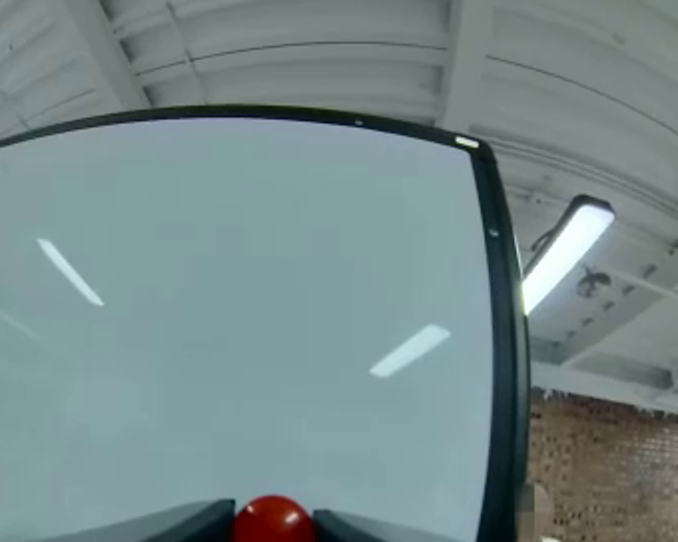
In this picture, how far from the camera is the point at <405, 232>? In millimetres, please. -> around 182 mm
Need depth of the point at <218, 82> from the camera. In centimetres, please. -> around 136.3 cm
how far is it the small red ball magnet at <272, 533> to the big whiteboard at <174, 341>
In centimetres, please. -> around 9.7 cm
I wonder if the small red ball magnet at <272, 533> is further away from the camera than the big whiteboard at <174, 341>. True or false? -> false
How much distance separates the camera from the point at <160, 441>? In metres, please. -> around 0.100 m
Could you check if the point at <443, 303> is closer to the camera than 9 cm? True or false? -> false
